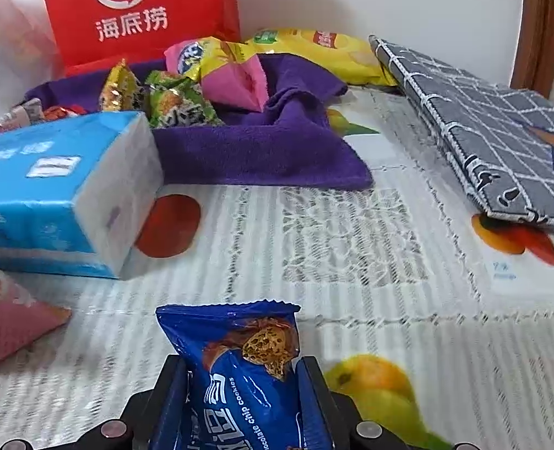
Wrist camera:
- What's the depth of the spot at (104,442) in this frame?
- Approx. 6.0 cm
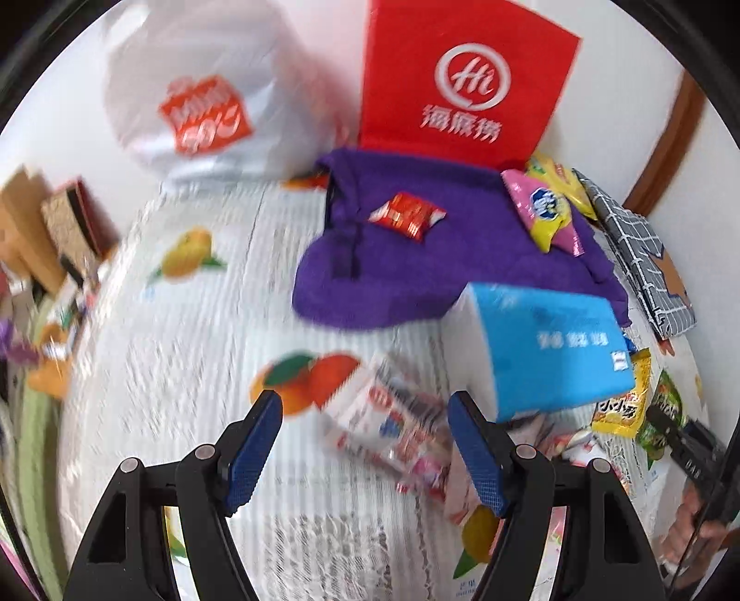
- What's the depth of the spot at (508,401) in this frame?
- Approx. 13.4 cm
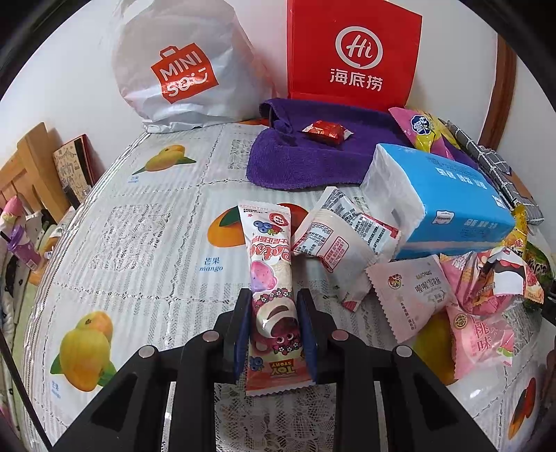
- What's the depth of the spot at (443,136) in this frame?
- Approx. 29.1 cm
